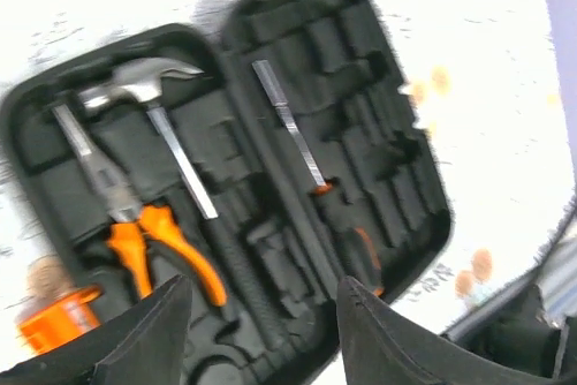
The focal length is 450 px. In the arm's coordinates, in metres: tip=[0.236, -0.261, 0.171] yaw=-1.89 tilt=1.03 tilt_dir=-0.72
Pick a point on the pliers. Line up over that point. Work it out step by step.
Pliers: pixel (136, 220)
Spot straight below the gripper: (138, 268)
Error right in the image ≈ -0.001 m
Error up in the image ≈ 0.028 m
Image right, in the arm's axes = (cos(yaw), sin(yaw)) = (cos(-1.89), sin(-1.89)) = (-0.314, -0.949)
Image up, in the arm's axes = (-sin(yaw), cos(yaw)) = (0.949, -0.314)
Move = error right × image right + error up × image up = -0.001 × (-0.314, -0.949) + 0.028 × (0.949, -0.314) = (0.027, -0.008) m
Target = tip + move = (0.236, -0.261) + (0.027, -0.008) = (0.263, -0.269) m
Length of the move = √(0.027² + (-0.008)²) = 0.028 m
Lined up before moving (within 0.02 m)? 0.028 ≥ 0.02, so no
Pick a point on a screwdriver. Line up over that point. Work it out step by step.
Screwdriver: pixel (358, 257)
Spot straight below the gripper: (138, 268)
Error right in the image ≈ 0.164 m
Error up in the image ≈ 0.005 m
Image right, in the arm's axes = (cos(yaw), sin(yaw)) = (cos(-1.89), sin(-1.89)) = (-0.314, -0.949)
Image up, in the arm's axes = (-sin(yaw), cos(yaw)) = (0.949, -0.314)
Move = error right × image right + error up × image up = 0.164 × (-0.314, -0.949) + 0.005 × (0.949, -0.314) = (-0.047, -0.157) m
Target = tip + move = (0.236, -0.261) + (-0.047, -0.157) = (0.189, -0.418) m
Length of the move = √((-0.047)² + (-0.157)²) = 0.164 m
Lined up before moving (within 0.02 m)? 0.164 ≥ 0.02, so no
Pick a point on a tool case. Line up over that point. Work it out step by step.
Tool case: pixel (312, 24)
Spot straight below the gripper: (138, 268)
Error right in the image ≈ 0.126 m
Error up in the image ≈ 0.179 m
Image right, in the arm's axes = (cos(yaw), sin(yaw)) = (cos(-1.89), sin(-1.89)) = (-0.314, -0.949)
Image up, in the arm's axes = (-sin(yaw), cos(yaw)) = (0.949, -0.314)
Move = error right × image right + error up × image up = 0.126 × (-0.314, -0.949) + 0.179 × (0.949, -0.314) = (0.130, -0.176) m
Target = tip + move = (0.236, -0.261) + (0.130, -0.176) = (0.366, -0.437) m
Length of the move = √(0.130² + (-0.176)²) = 0.219 m
Lined up before moving (within 0.02 m)? 0.219 ≥ 0.02, so no
